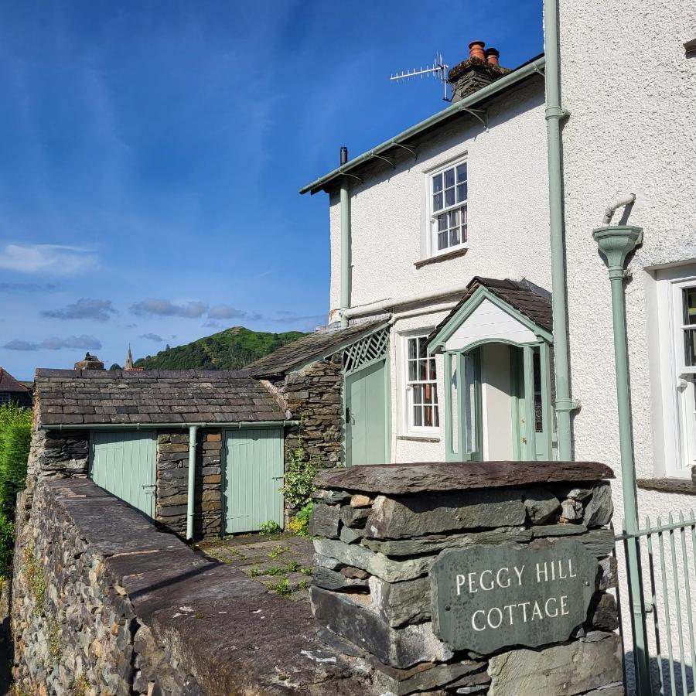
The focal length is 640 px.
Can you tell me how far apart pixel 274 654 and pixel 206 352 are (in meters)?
46.9

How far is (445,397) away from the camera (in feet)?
28.0

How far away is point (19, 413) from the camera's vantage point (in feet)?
54.1

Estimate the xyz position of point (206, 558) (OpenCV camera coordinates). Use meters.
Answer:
(-0.92, 1.37, 4.17)

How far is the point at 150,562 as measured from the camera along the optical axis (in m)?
3.91

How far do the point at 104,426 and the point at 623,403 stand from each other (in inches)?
277

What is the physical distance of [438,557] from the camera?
223 centimetres

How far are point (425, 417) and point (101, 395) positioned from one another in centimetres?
509

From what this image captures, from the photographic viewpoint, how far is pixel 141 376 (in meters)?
10.9

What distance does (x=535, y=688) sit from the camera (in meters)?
2.41

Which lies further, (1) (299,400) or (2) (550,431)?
(1) (299,400)

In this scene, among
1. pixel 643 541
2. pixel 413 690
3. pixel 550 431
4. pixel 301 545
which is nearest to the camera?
pixel 413 690

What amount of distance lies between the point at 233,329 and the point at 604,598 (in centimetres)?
5052

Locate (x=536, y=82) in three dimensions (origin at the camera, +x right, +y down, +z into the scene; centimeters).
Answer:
(234, -330, 800)

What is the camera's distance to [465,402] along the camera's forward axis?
329 inches

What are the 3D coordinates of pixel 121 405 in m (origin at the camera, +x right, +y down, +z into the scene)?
(-3.47, 0.88, 9.84)

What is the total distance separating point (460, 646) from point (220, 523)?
329 inches

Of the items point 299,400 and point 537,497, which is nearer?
point 537,497

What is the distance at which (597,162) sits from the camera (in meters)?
6.05

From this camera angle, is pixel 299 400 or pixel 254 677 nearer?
pixel 254 677

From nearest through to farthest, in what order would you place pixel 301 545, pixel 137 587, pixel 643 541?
1. pixel 137 587
2. pixel 643 541
3. pixel 301 545

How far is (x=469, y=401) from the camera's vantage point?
332 inches

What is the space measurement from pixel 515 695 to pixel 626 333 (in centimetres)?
396
